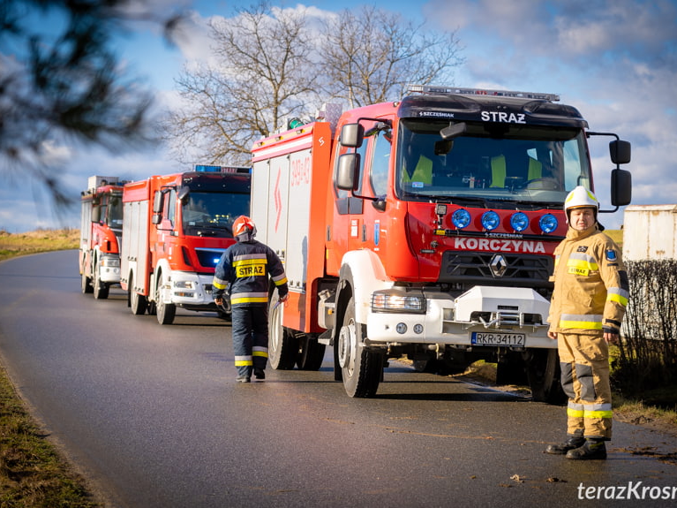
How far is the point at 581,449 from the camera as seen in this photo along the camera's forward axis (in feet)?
25.3

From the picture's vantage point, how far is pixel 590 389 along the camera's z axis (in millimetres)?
7809

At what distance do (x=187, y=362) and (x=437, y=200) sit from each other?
5.11 m

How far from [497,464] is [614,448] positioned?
1.24m

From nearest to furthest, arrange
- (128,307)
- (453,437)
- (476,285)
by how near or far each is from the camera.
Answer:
(453,437) → (476,285) → (128,307)

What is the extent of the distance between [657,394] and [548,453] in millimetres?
4481

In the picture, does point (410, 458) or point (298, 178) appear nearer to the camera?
point (410, 458)

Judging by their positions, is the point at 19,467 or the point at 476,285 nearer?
the point at 19,467

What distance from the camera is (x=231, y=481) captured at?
22.7 feet

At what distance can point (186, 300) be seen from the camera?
19.4 meters

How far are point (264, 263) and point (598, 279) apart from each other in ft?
17.6

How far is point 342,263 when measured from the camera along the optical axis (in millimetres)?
11242

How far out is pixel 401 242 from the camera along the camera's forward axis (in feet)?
33.2

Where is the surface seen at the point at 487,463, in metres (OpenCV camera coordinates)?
(1.09, 1.52, 7.59)

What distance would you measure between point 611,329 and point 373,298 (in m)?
3.06

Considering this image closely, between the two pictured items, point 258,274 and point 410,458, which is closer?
point 410,458

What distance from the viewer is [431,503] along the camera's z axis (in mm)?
6359

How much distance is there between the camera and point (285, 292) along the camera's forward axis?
12592mm

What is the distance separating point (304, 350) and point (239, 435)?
200 inches

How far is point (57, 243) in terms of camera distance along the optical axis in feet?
259

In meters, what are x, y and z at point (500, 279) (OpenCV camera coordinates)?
(1.60, 0.25, 10.27)

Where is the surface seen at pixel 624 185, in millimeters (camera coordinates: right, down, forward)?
(2926, -705, 10663)

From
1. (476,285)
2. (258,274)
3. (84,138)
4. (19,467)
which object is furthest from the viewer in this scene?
(258,274)
